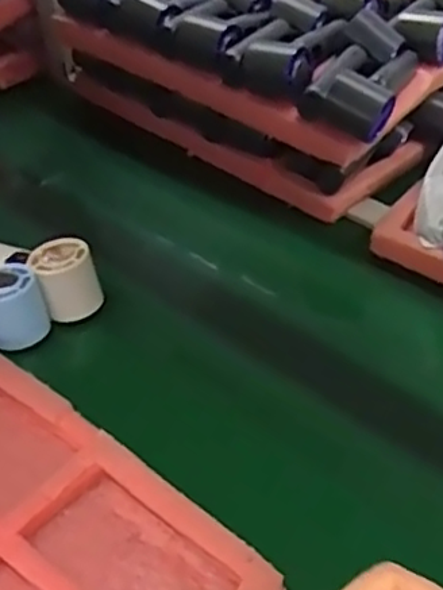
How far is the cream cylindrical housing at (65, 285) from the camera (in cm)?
67.0
